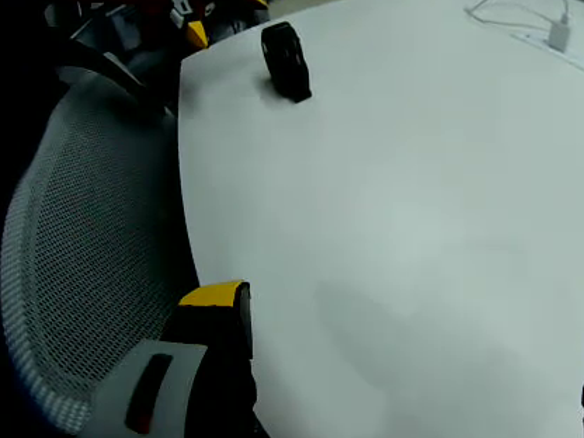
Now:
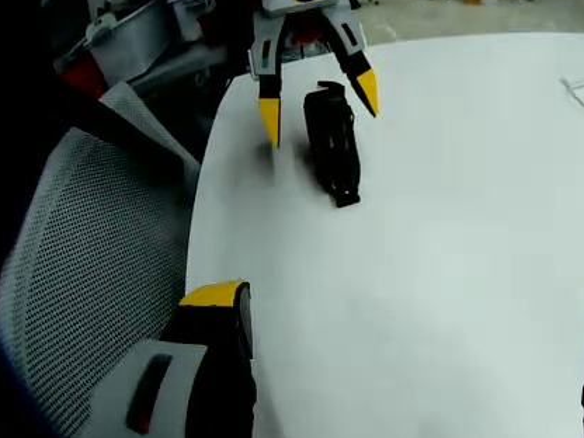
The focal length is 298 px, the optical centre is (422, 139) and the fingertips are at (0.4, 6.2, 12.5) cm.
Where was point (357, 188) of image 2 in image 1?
[309, 90]
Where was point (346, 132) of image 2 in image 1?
[296, 47]
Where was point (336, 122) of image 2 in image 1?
[288, 39]
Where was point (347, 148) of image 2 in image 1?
[299, 62]
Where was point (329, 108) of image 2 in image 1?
[280, 32]
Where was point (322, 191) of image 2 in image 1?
[280, 100]
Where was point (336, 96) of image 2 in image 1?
[283, 25]
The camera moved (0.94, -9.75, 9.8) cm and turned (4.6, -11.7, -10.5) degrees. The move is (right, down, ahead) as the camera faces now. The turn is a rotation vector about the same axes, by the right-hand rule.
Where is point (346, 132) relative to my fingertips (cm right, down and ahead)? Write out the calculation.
Match in image 1: (296, 47)
Lens distortion: too large to triangulate
Depth by eye ≈ 27.7 cm
Right of the camera = (x - centre x) · depth / focal length = (346 - 422) · 27.7 / 298 = -7.1 cm
Down from the camera = (y - centre y) · depth / focal length = (132 - 139) · 27.7 / 298 = -0.7 cm
From the fingertips = (right, down, depth) - fingertips = (-7.1, -0.7, 27.7) - (0.4, 6.2, 12.5) = (-7.5, -6.9, 15.2) cm
Between the fingers? no
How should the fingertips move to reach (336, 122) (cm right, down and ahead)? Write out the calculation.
Match in image 1: (288, 39)
Lens distortion: too large to triangulate
Depth by eye ≈ 27.6 cm
Right of the camera ≈ -8.2 cm
Down from the camera ≈ -1.6 cm
From the fingertips = (right, down, depth) - fingertips = (-8.2, -1.6, 27.6) - (0.4, 6.2, 12.5) = (-8.6, -7.8, 15.1) cm
Between the fingers? no
